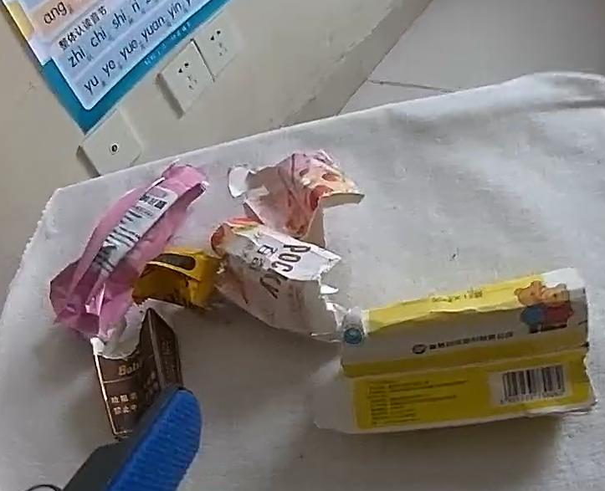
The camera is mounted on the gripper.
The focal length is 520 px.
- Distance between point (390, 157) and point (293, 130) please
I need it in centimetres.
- 9.8 cm
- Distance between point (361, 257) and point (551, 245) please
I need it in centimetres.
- 11.9 cm
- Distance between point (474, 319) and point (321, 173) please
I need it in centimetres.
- 15.2 cm
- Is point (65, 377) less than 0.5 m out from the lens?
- yep
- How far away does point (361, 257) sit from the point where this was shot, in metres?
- 0.326 m
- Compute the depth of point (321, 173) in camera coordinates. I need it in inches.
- 13.0 in
